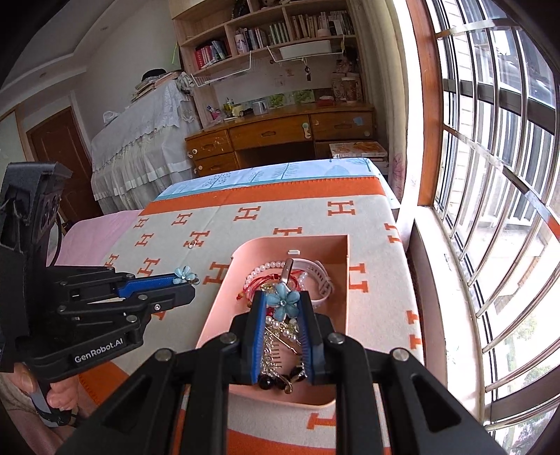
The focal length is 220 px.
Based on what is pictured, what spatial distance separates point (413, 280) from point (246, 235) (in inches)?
30.69

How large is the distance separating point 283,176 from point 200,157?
1.047 metres

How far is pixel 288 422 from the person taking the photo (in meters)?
0.136

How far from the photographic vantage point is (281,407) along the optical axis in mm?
150

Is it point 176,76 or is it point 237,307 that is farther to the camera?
point 176,76

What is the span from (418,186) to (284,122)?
76.2 cm

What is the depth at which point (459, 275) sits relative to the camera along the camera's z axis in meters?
0.538

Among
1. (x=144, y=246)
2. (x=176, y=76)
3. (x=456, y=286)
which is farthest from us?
(x=176, y=76)

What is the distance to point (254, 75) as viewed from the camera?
1282 mm

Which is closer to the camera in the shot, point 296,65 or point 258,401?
point 258,401

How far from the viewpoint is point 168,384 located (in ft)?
0.169

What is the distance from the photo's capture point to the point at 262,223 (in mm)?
369

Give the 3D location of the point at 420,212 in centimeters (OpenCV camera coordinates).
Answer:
(63.8, -13.1, 82.1)

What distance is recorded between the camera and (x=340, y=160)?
0.524 meters

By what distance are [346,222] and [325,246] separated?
99 mm

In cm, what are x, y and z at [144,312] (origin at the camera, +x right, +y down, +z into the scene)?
(-8.6, 4.5, 11.1)

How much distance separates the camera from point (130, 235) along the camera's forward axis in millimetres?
471

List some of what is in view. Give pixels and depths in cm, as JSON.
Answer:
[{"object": "matching blue flower earring", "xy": [284, 303], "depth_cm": 12.2}, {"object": "box", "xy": [224, 305], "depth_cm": 21.3}]
